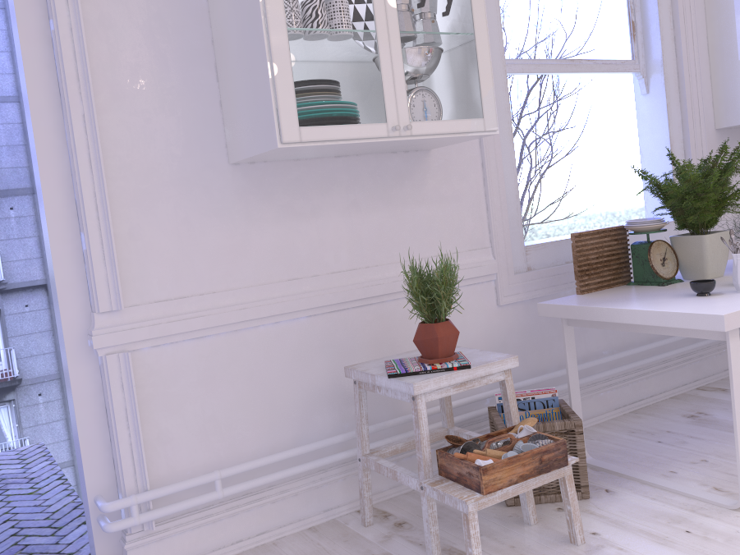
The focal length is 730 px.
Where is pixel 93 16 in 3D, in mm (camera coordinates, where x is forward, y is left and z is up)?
(2136, 822, 774)

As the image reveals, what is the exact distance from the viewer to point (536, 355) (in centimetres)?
309

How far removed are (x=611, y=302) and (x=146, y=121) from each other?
1645 mm

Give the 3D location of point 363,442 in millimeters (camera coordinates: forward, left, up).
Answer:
(2381, 22, -536)

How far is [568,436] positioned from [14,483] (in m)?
2.46

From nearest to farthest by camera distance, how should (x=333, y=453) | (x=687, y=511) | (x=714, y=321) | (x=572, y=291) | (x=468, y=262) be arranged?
(x=714, y=321) < (x=687, y=511) < (x=333, y=453) < (x=468, y=262) < (x=572, y=291)

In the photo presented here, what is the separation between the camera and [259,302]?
2407 mm

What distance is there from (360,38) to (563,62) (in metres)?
1.52

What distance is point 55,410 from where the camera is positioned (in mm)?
5207

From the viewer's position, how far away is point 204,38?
2313mm

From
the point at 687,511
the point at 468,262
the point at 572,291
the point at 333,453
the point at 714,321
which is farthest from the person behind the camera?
the point at 572,291

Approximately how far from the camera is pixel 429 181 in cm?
278

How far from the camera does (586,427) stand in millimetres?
3140

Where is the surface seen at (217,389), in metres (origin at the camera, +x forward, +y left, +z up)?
(2.36, 0.49, -0.36)

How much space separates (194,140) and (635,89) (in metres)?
2.43

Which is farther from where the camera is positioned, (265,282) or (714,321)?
(265,282)

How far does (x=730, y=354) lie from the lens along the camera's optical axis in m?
2.16

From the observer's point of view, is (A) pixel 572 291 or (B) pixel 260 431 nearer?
(B) pixel 260 431

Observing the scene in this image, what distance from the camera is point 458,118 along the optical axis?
2.36m

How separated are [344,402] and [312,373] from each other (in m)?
0.17

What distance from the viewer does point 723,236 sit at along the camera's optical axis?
2.78 meters

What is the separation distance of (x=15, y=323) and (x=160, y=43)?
352 centimetres

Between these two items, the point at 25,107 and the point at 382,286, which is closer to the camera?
the point at 25,107
